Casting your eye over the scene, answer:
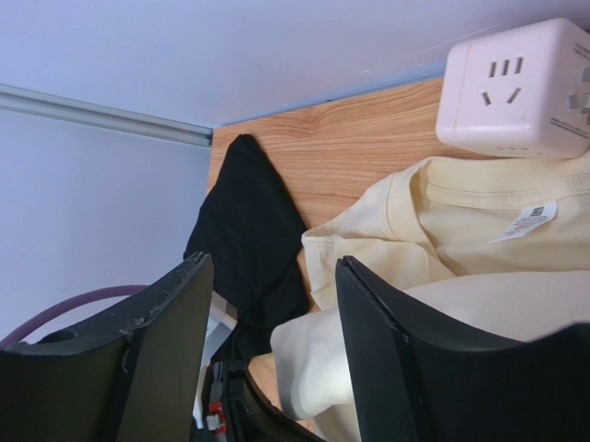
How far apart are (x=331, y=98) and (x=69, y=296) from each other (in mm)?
517

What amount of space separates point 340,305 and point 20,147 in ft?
2.096

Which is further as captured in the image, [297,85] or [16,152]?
[16,152]

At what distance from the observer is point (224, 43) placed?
0.323 metres

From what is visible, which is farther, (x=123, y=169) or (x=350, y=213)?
(x=123, y=169)

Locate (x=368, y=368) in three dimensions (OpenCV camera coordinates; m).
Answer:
(0.018, 0.036, 0.098)

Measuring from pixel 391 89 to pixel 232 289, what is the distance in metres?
0.297

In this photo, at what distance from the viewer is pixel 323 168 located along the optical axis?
0.401 m

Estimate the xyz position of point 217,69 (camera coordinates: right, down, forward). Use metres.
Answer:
(-0.077, -0.150, 0.385)

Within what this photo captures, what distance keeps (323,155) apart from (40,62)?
34.8 centimetres

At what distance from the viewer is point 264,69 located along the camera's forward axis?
0.364 metres

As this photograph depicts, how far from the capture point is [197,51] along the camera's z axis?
0.350 m

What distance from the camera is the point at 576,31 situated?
0.608 feet

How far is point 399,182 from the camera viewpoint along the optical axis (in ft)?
1.003

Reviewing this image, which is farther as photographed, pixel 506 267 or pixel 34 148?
pixel 34 148

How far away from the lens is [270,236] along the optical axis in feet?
1.484

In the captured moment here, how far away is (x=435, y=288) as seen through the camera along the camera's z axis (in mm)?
241

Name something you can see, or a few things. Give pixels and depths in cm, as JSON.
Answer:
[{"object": "black t-shirt", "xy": [250, 221], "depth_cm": 48.2}, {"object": "small pink cube plug", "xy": [522, 87], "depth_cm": 18.8}]
